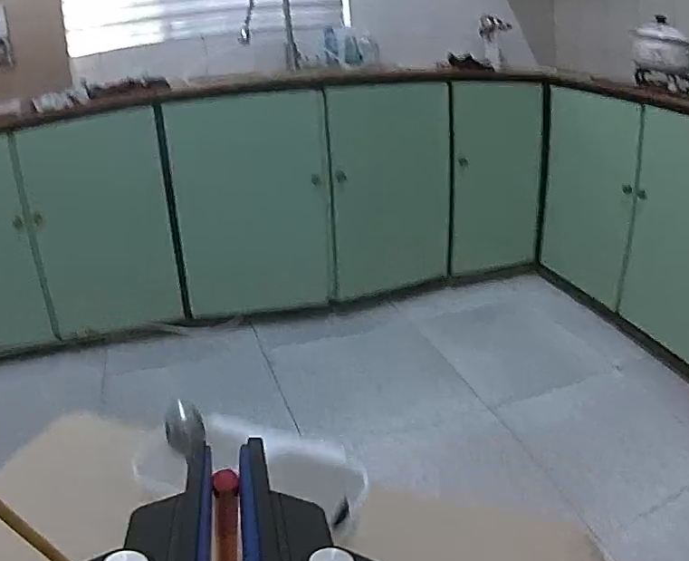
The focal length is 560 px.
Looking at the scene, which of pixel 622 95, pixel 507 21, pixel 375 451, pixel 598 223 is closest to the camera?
pixel 375 451

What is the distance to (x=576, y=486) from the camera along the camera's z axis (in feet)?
3.661

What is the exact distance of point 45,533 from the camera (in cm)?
40.2

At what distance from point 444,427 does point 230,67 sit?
1496 mm

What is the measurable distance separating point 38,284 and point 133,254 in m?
0.313

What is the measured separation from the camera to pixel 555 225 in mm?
2011

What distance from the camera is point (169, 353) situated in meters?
1.631

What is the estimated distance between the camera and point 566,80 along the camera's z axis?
1762mm

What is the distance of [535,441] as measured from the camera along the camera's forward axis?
1257mm

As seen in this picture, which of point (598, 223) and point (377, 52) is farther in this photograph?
point (377, 52)

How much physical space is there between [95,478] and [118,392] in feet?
3.381

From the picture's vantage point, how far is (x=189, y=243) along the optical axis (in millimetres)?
1622

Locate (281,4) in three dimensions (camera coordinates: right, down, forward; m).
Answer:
(-0.196, -1.054, 1.933)

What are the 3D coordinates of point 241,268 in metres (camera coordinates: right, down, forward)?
(-0.318, -0.037, 1.703)

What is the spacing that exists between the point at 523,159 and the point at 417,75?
540 millimetres

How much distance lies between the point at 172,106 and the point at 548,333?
1.345m

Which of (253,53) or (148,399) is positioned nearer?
(148,399)

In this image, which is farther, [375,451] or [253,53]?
[253,53]

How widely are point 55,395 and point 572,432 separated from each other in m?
1.406

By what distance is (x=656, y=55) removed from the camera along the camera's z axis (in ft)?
5.042

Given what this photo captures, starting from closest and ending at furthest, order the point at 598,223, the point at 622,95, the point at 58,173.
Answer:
the point at 58,173
the point at 622,95
the point at 598,223

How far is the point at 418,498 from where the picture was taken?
1.539 feet

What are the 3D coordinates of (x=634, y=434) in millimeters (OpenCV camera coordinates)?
(766, 370, 1259)
